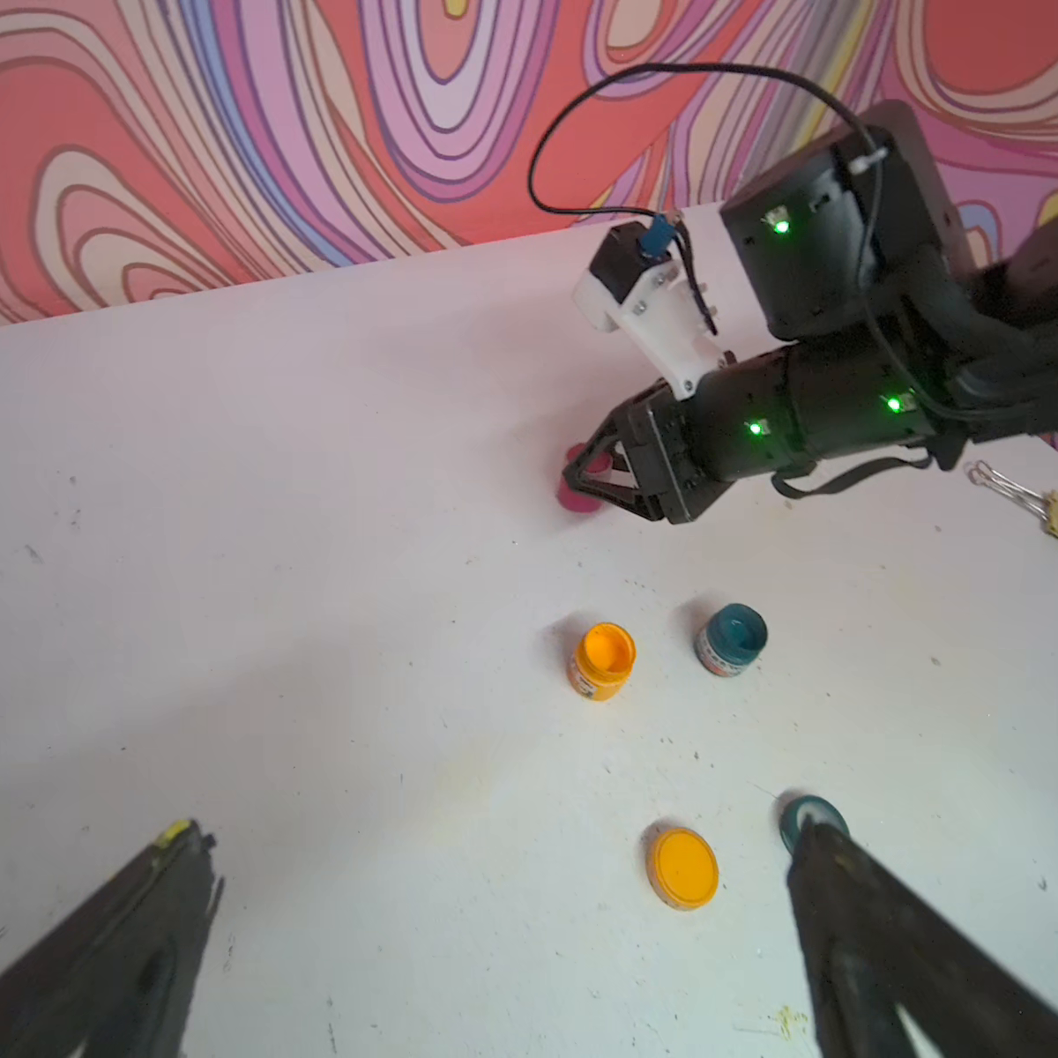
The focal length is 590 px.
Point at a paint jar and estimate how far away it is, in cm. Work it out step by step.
Location: (599, 666)
Edges: (583, 695), (622, 629)
Size in the image = sqrt((622 - 583)^2 + (695 - 629)^2) = 77 px
Physical size ≈ 4.1 cm
Distance from the camera = focal length * physical size / size in the image = 590 * 4.1 / 77 = 31.4 cm
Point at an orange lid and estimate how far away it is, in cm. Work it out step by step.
Location: (681, 857)
Edges: (650, 879), (714, 858)
Size in the image = sqrt((714 - 650)^2 + (879 - 858)^2) = 67 px
Physical size ≈ 3.4 cm
Distance from the camera = focal length * physical size / size in the image = 590 * 3.4 / 67 = 29.9 cm
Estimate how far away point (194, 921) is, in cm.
9.2
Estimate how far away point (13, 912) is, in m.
0.249
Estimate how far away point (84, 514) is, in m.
0.361
